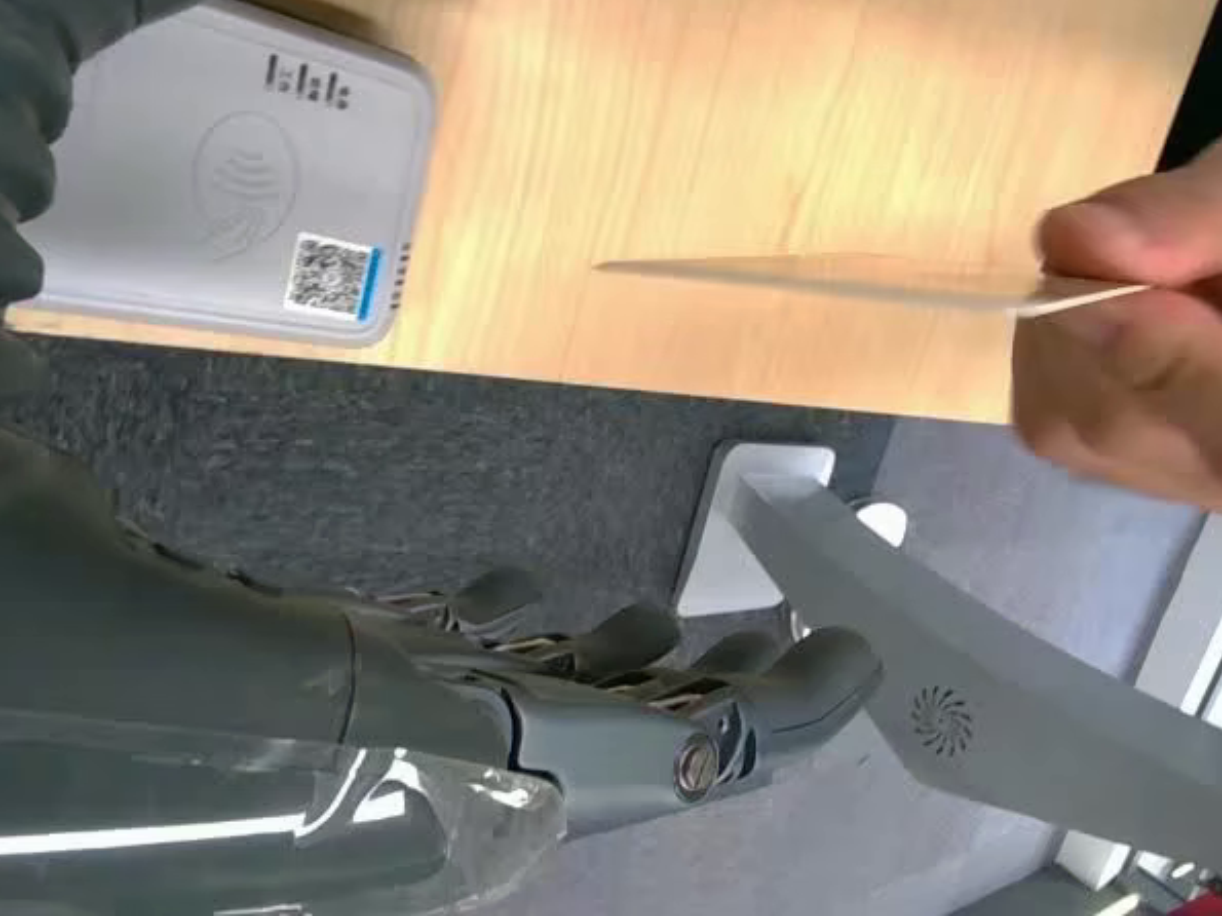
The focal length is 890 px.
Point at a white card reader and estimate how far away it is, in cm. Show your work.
Pixel: (233, 167)
Opposite edges: (208, 328), (251, 4)
Span in the image = √((251 − 208)² + (328 − 4)²) = 327 px
Physical span ≈ 8.4 cm
Distance = focal length × physical span ÷ span in the image = 890 × 8.4 ÷ 327 = 22.9 cm
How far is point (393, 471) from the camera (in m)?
1.12
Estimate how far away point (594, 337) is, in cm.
34.7
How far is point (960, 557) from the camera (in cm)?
194.5
